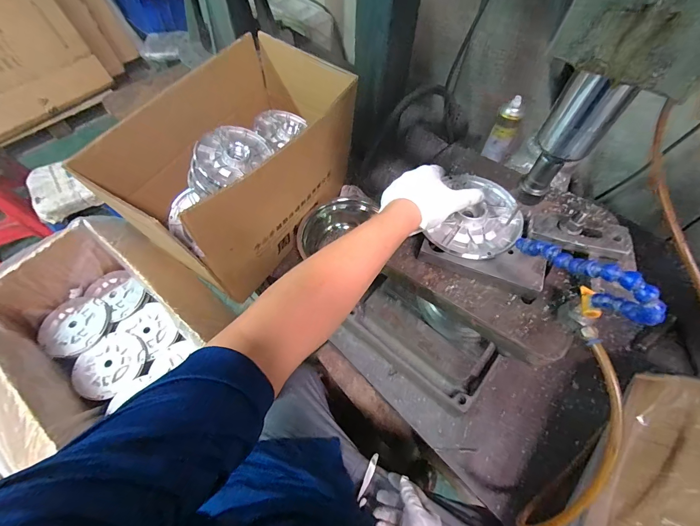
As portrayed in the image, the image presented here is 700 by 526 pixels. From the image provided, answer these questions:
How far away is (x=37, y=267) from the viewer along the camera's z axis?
690 mm

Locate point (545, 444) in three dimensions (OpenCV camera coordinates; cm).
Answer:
(36.1, 33.3, 61.2)

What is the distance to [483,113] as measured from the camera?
3.735 feet

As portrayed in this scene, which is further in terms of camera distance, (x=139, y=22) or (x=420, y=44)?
(x=139, y=22)

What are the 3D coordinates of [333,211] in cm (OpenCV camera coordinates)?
(-3.8, -11.9, 77.1)

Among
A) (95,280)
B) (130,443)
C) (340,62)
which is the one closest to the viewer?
(130,443)

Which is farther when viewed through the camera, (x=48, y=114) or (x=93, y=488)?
(x=48, y=114)

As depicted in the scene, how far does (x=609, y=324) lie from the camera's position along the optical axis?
721mm

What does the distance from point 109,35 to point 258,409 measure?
2.523 meters

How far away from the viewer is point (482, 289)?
0.428 meters

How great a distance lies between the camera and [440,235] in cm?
43.3

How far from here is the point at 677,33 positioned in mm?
197

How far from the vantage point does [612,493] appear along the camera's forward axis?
45.9 centimetres

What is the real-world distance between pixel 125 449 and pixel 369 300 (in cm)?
50.8

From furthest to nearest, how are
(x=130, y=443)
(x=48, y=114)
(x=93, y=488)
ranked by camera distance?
1. (x=48, y=114)
2. (x=130, y=443)
3. (x=93, y=488)

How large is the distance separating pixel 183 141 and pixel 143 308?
1.292 ft

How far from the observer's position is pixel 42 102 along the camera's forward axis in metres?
1.665

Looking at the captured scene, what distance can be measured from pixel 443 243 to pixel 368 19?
55.5cm

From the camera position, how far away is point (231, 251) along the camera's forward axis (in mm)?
639

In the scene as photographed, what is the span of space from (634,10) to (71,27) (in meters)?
2.563

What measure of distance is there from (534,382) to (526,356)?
1.117 feet

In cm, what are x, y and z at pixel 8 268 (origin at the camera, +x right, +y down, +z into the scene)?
(-67.3, 1.1, 65.5)

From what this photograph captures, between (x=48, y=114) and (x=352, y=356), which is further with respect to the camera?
(x=48, y=114)
